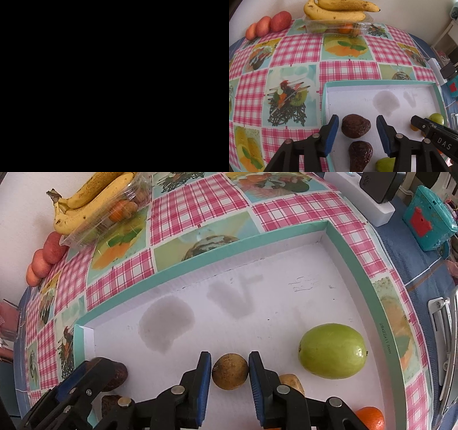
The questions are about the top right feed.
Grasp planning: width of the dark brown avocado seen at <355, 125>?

36mm

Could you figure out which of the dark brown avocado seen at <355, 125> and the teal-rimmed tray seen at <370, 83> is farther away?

the teal-rimmed tray

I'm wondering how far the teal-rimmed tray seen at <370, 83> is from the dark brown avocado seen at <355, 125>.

75mm

